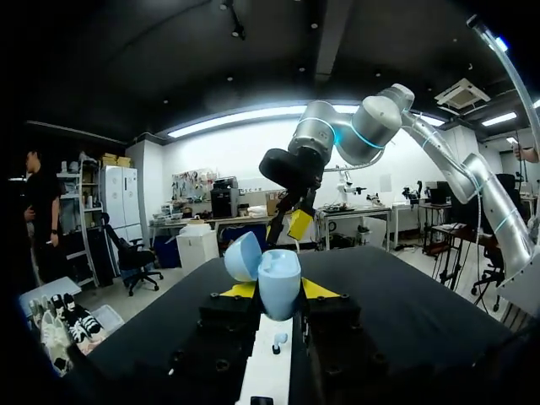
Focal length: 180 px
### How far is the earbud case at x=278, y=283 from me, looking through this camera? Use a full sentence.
The distance from the camera to the earbud case at x=278, y=283 is 9 cm.

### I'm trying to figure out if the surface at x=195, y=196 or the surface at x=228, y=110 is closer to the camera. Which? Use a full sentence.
Measured from the camera, the closer of the surface at x=195, y=196 and the surface at x=228, y=110 is the surface at x=228, y=110.

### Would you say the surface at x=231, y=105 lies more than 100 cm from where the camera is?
yes

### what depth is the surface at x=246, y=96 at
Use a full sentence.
In camera coordinates, the surface at x=246, y=96 has a depth of 263 cm.

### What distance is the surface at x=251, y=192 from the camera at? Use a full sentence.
The distance from the camera to the surface at x=251, y=192 is 310 cm.

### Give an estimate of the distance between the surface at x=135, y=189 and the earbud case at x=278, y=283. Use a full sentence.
Going straight from the surface at x=135, y=189 to the earbud case at x=278, y=283 covers 380 cm.

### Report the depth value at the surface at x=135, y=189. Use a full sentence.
Along the camera's viewing axis, the surface at x=135, y=189 is 256 cm out.

